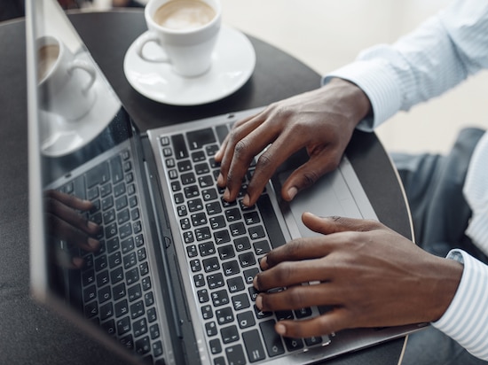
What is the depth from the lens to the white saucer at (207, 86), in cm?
89.0
